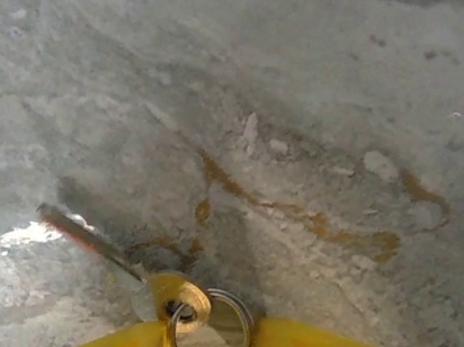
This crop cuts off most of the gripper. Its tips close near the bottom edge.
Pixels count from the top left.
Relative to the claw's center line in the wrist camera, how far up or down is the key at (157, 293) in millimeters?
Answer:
up: 10
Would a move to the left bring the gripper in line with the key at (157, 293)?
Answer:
yes
